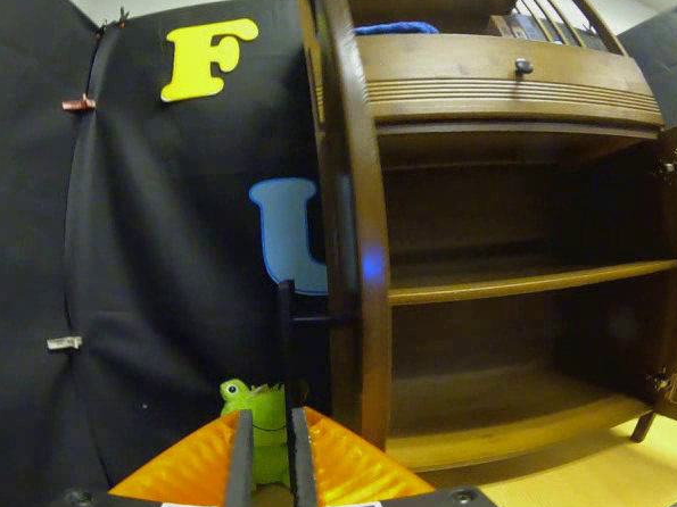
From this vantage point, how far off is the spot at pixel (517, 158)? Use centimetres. Roughly 61.4 cm.
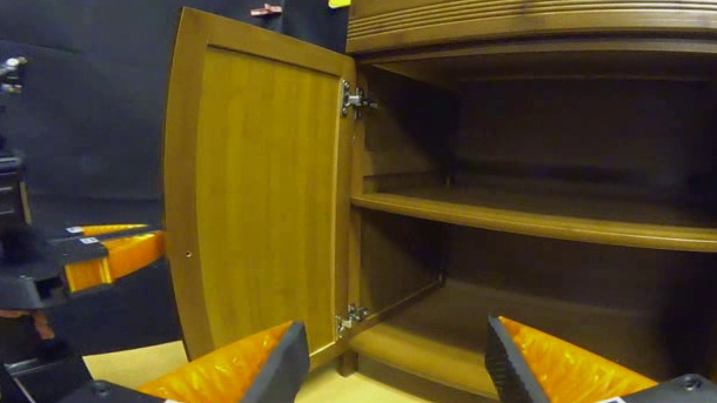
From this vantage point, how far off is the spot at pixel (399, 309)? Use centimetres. Roughly 72.0 cm.
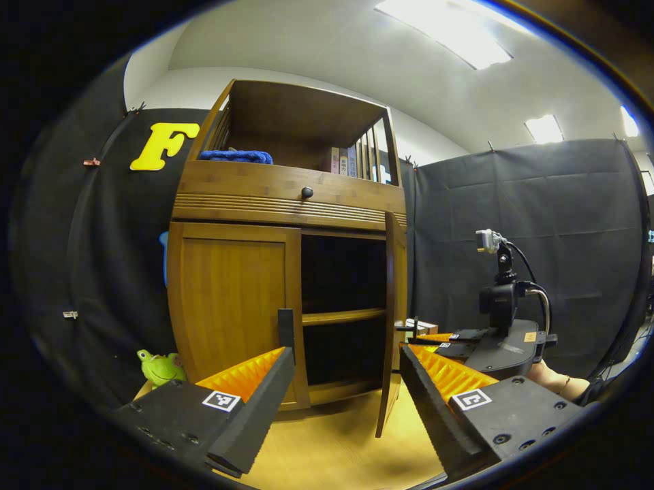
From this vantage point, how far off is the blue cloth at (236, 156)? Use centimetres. Roughly 48.7 cm.
